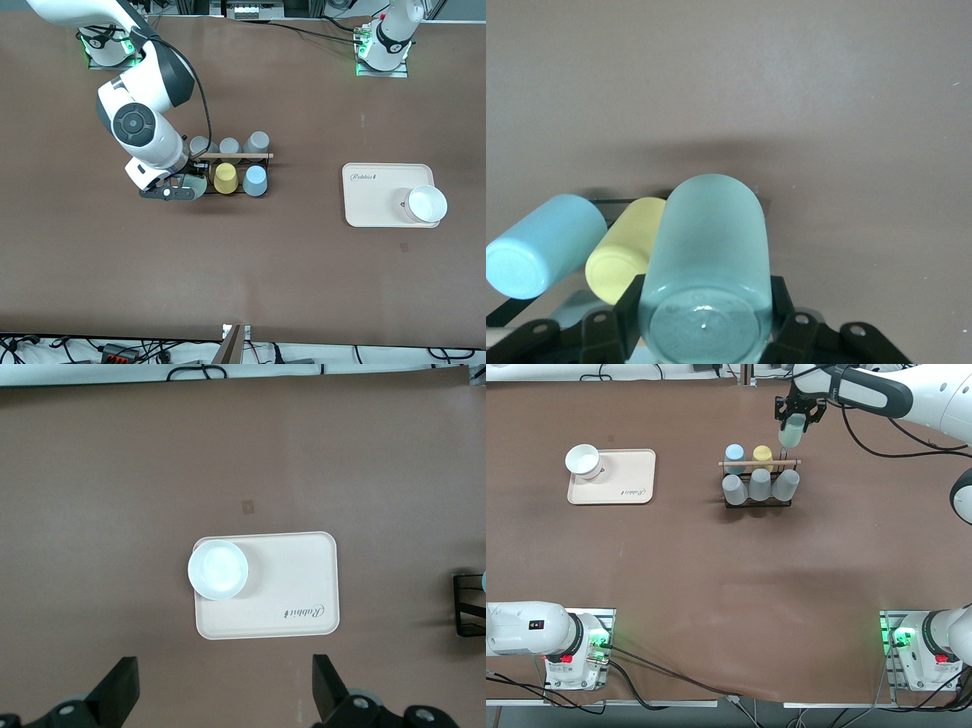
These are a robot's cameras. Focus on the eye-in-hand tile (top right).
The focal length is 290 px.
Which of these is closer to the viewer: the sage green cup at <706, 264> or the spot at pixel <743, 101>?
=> The sage green cup at <706, 264> is in front.
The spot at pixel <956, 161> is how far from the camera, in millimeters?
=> 340 millimeters from the camera.
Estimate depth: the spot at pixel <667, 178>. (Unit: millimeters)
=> Depth: 367 millimeters.
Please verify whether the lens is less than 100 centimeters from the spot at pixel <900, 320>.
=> Yep.
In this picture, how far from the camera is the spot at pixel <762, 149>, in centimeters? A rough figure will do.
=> 35 centimeters from the camera.
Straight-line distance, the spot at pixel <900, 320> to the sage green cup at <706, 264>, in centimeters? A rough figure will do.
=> It comes to 40 centimeters.
